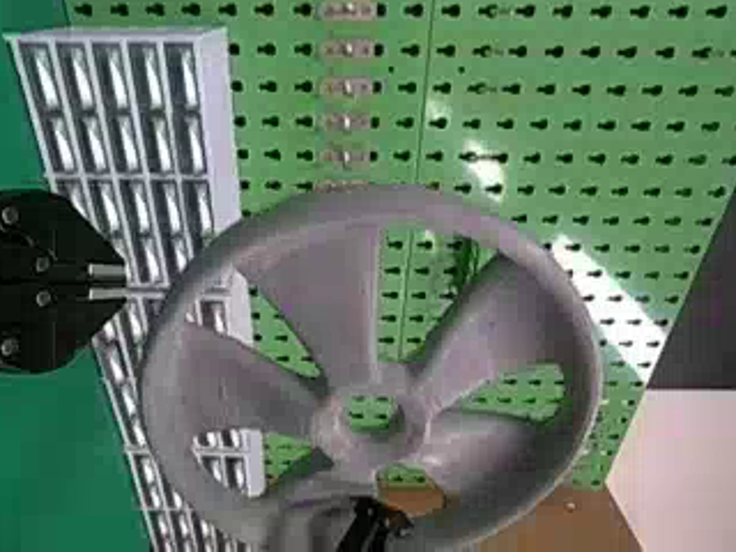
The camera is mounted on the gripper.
(1) From the camera, how far is the spot at (514, 152)? Measure in centimetres. Roughly is fine.
Solution: Depth: 77 cm.
(2) Quick one: depth of the wheel at (585, 380)? Measure in centimetres. Roughly is fine.
Solution: I'd estimate 32 cm.
(3) how far away is the spot at (70, 405) from the camera in this shot
Measure in centimetres. Roughly is fine.
Solution: 67 cm, roughly.
(4) Is the spot at (212, 366) farther from the camera than the spot at (658, 401)? (yes/no)
Solution: No.
(5) Of the spot at (219, 203) and the spot at (594, 277), which is a longer way from the camera?
Solution: the spot at (594, 277)
(6) what depth is the spot at (534, 141) at
Measure in centimetres. Roughly is fine.
Solution: Depth: 77 cm.
(7) how far between the wheel at (585, 380) and the spot at (70, 405)
Measure in centimetres. Roughly is fine.
Solution: I get 67 cm.
